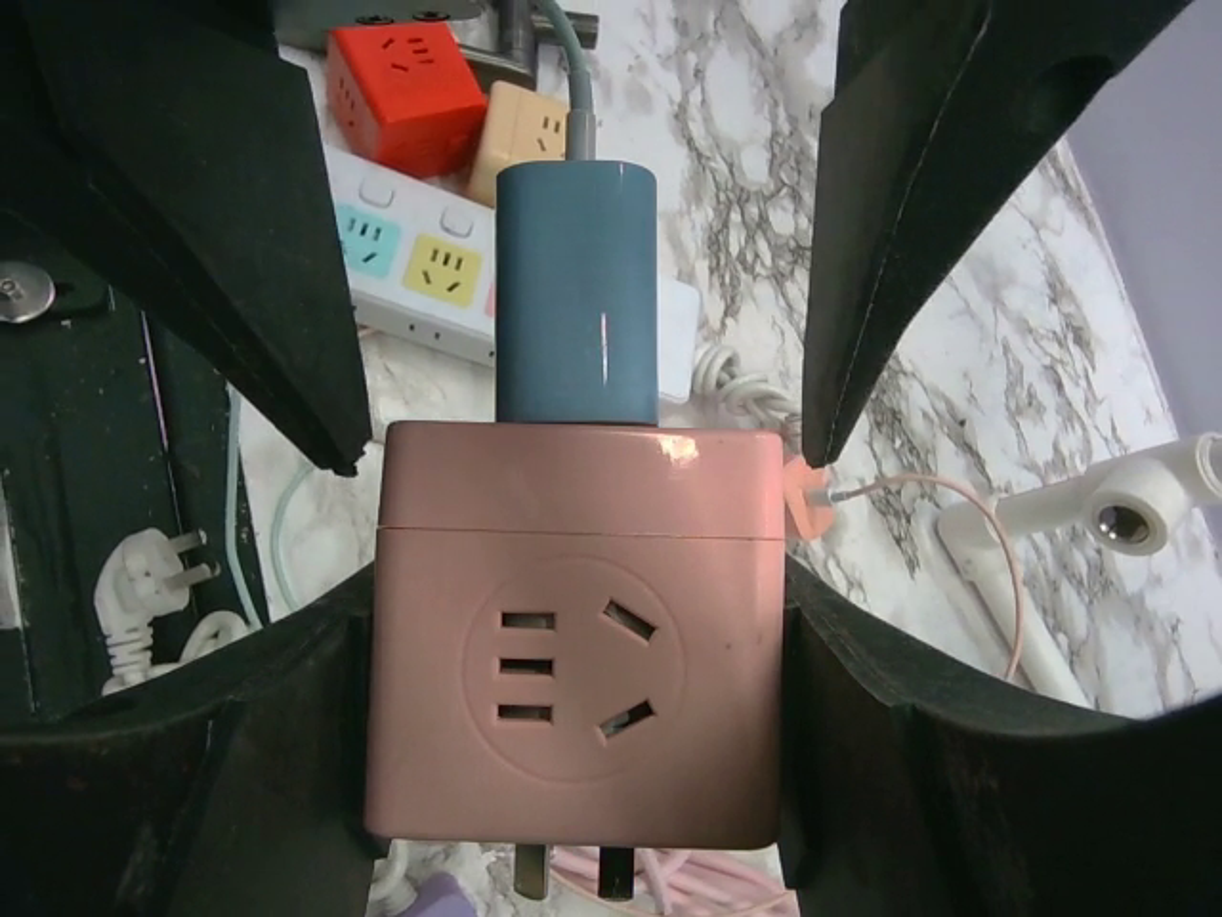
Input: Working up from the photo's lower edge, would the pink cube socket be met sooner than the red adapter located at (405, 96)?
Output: Yes
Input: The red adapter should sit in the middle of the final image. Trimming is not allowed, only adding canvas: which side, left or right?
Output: Left
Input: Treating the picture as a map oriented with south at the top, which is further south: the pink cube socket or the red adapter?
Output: The red adapter
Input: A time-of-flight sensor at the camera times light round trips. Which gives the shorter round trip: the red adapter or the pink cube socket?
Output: The pink cube socket
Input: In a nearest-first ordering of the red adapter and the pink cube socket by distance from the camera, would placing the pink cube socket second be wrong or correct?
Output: Wrong
